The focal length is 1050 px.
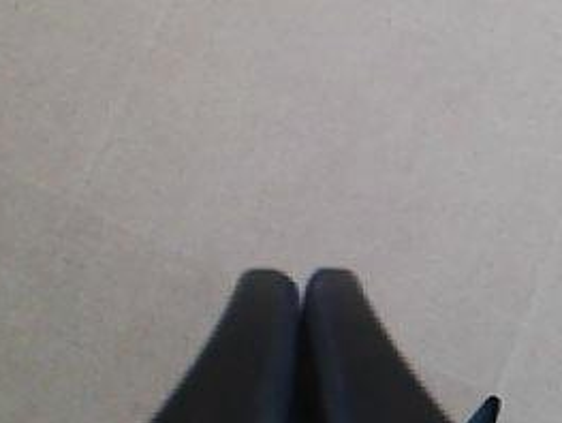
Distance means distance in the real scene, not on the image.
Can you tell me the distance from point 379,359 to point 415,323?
0.591 feet

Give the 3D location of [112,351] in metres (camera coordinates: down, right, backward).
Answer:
(0.036, -0.043, -0.280)

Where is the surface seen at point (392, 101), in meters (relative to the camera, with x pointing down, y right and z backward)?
(-0.030, 0.030, -0.283)

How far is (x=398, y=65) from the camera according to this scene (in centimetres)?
28.4

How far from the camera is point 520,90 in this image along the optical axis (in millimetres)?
282

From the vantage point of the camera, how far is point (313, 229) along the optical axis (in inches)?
11.05

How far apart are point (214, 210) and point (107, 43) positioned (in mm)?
55

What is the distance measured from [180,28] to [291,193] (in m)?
0.055

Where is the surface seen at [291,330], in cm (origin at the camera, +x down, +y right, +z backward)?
(1.1, 0.1, -10.4)

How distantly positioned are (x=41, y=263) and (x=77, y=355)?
0.084ft

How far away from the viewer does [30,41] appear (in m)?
0.289

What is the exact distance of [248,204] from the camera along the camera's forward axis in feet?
0.925

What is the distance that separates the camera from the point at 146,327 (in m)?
0.280

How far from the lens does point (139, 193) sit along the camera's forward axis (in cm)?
28.4

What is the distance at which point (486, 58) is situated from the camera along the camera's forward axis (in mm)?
283

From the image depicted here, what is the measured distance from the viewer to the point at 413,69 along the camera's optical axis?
11.16 inches

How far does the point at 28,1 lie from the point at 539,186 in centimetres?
14.8

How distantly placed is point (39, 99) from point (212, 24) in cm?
5.1
